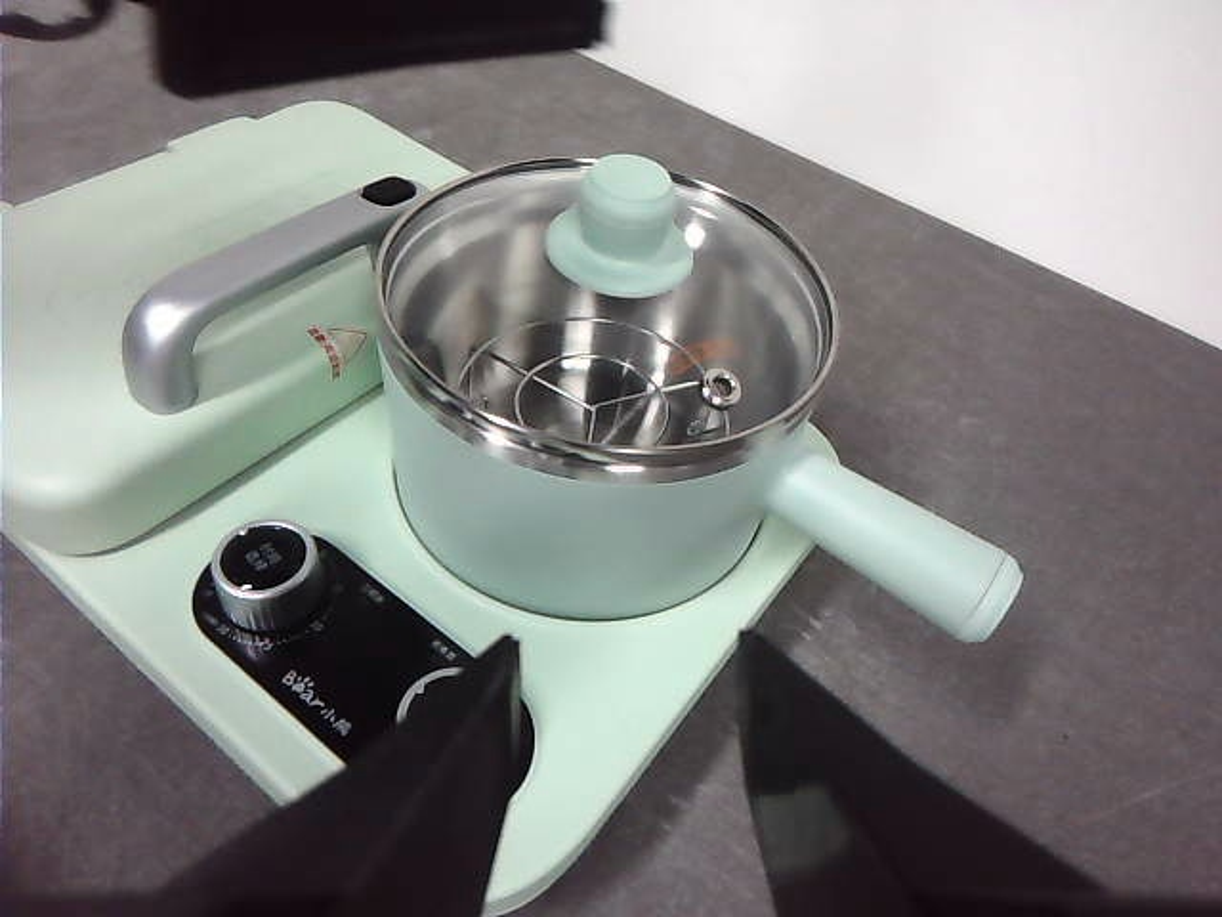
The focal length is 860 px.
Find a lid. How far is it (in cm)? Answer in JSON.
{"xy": [575, 354], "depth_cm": 34.6}
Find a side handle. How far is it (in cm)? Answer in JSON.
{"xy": [201, 291], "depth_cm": 28.9}
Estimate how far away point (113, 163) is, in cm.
55.0
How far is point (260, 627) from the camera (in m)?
0.283
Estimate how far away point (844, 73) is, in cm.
64.2
